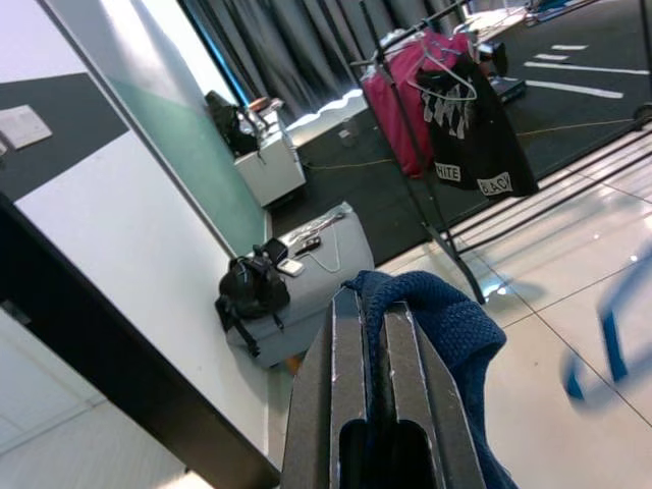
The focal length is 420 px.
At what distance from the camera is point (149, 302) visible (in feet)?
3.337

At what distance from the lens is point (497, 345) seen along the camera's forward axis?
10.3 cm

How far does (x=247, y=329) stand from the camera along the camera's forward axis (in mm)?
1275

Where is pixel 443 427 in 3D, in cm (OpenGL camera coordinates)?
(1.8, -3.0, -6.6)

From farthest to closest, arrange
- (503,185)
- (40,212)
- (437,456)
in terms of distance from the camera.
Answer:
(503,185) → (40,212) → (437,456)

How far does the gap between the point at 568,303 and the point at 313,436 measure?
4.516ft

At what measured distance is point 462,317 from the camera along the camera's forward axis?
0.102 meters

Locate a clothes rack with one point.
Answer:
[412, 181]

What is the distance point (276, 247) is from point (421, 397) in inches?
56.16

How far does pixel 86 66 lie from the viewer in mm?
1374

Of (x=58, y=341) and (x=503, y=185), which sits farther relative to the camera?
(x=503, y=185)

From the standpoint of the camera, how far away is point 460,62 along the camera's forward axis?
1134 millimetres

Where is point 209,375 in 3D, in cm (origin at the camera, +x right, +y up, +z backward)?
(-32.9, -35.5, -110.1)

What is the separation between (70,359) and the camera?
90.1 cm

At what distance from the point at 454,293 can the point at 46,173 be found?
1056mm

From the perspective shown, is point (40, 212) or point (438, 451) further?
point (40, 212)

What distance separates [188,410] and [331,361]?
106.7 cm

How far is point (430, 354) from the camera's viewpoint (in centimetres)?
7.9
